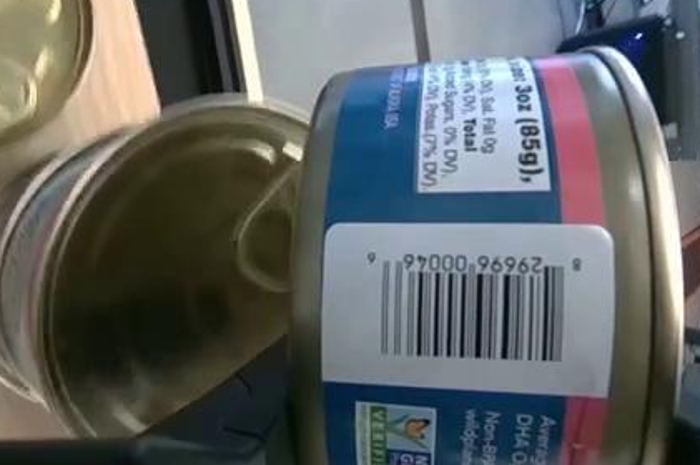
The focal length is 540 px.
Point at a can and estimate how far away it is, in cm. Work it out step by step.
Pixel: (486, 327)
Edge pixels: (293, 289), (682, 289)
Size in pixels = 682 - 293 = 389 px
True size ~ 4.5 cm
Distance from the camera = focal length * true size / size in pixels = 540 * 4.5 / 389 = 6.2 cm
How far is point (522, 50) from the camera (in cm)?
234.7
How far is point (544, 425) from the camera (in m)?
0.063
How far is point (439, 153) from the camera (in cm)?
6.8
